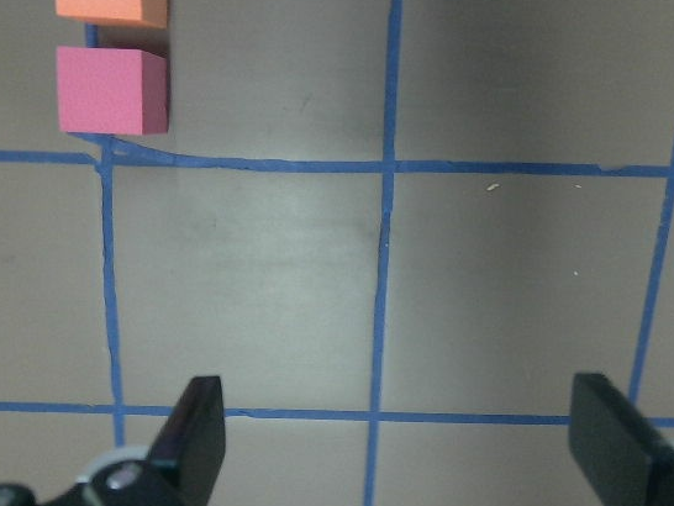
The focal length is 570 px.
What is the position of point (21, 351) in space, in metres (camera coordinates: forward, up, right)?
(0.516, -0.088, -0.281)

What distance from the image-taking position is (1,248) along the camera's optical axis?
49.5cm

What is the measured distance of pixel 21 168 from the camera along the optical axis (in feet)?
1.575

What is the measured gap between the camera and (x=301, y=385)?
1.721 ft

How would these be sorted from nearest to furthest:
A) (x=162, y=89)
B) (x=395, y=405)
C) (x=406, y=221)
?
(x=162, y=89)
(x=406, y=221)
(x=395, y=405)

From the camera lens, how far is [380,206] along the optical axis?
48.8cm

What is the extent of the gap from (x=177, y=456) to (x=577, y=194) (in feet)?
1.488

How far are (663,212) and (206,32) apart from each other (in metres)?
0.411

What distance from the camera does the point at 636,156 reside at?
47.7cm

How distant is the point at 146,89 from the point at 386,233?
22.2 centimetres

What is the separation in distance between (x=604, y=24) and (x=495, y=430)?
0.364m

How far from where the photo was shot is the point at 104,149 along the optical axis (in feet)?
1.563

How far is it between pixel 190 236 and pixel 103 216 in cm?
7.5

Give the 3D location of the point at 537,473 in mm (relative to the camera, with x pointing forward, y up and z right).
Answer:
(539, -209, 190)

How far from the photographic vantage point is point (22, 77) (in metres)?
0.463

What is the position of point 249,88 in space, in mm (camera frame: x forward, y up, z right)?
(466, 134, -71)

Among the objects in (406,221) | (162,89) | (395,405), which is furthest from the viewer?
(395,405)

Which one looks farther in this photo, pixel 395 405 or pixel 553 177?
pixel 395 405

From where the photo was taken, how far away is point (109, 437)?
0.532 metres

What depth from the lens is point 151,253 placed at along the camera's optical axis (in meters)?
0.497

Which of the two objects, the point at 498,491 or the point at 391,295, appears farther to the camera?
the point at 498,491

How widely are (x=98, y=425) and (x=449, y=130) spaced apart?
0.410m

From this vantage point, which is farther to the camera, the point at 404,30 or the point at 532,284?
the point at 532,284
